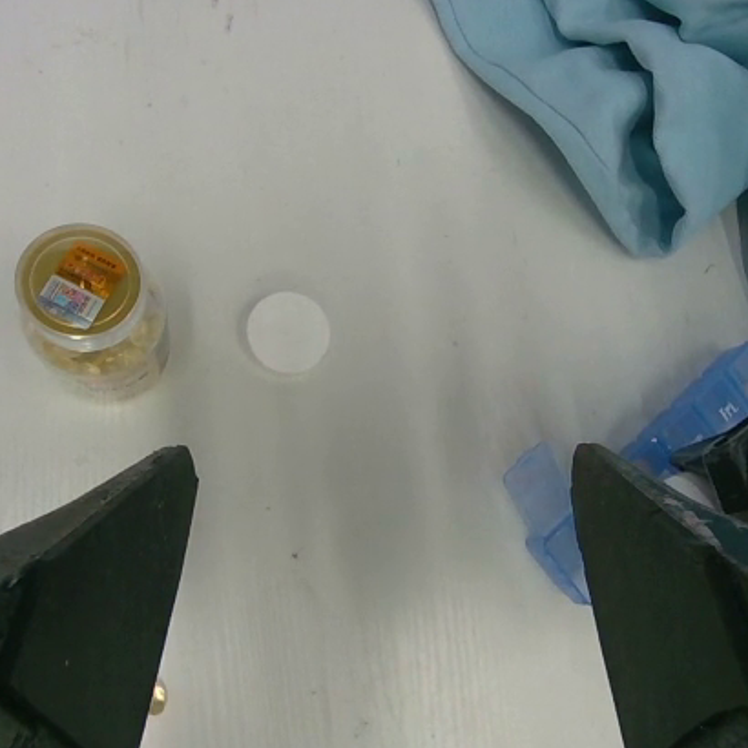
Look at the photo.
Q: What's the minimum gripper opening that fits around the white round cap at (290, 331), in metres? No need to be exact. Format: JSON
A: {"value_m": 0.04}
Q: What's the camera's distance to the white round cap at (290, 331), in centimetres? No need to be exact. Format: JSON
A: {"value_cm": 34}
